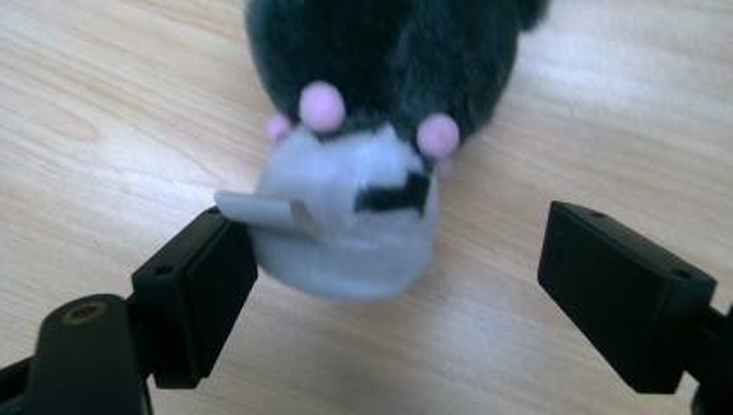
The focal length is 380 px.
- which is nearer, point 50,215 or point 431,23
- point 431,23
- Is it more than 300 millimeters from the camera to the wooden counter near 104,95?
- nope
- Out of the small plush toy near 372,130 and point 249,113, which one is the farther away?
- point 249,113
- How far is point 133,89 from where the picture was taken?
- 133 millimeters
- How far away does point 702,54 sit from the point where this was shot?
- 124 millimeters
